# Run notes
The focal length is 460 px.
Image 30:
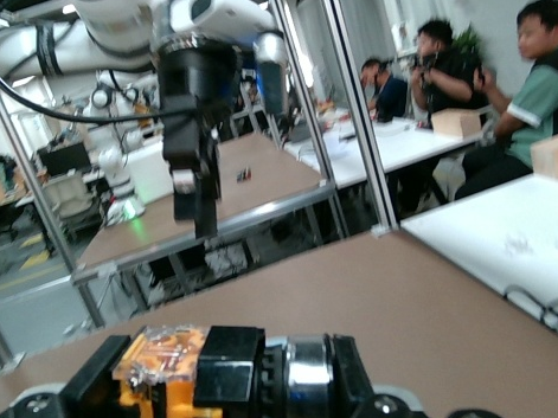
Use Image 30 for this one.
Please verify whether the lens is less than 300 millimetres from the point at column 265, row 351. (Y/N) Y.
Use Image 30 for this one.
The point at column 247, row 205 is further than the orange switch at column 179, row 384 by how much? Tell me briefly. Close to 1966 millimetres.
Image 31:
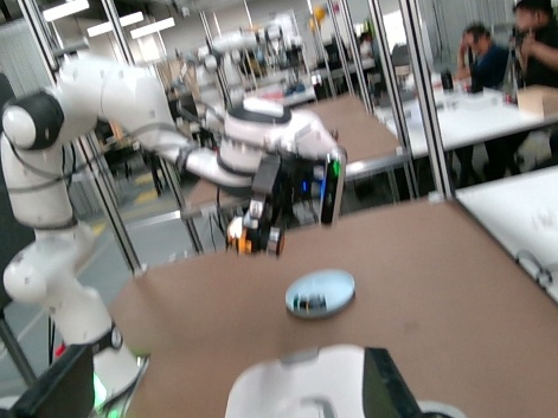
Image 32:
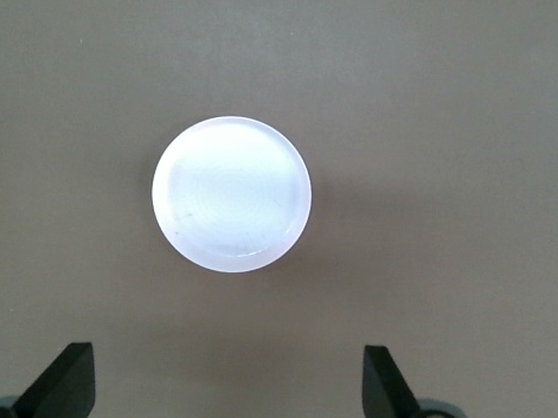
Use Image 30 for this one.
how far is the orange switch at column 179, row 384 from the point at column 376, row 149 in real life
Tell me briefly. Just about 1237 millimetres.
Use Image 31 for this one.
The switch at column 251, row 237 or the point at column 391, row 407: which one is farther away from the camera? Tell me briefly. Farther: the switch at column 251, row 237
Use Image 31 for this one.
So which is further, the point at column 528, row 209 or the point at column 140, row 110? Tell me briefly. The point at column 528, row 209 is farther.
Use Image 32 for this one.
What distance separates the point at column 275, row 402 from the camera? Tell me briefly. 611 millimetres from the camera.
